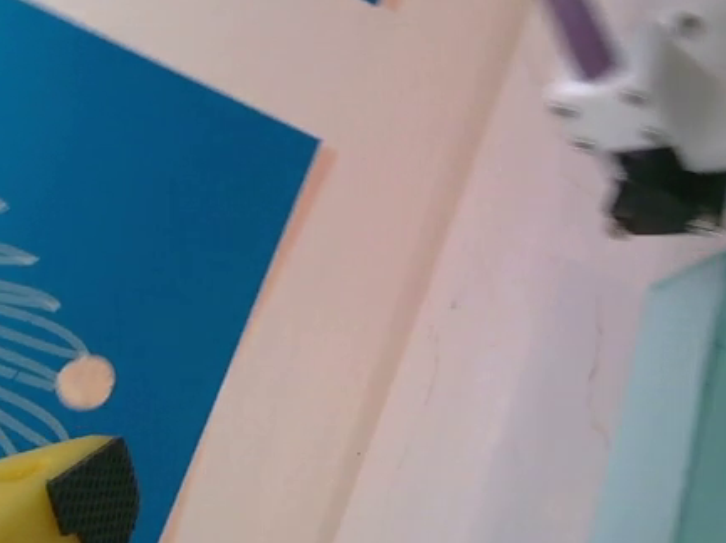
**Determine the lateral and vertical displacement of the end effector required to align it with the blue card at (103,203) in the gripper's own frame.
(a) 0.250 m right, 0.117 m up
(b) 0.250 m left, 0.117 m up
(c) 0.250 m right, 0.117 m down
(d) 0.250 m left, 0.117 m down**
d

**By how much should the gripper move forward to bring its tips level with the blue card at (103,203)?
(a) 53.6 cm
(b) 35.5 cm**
b

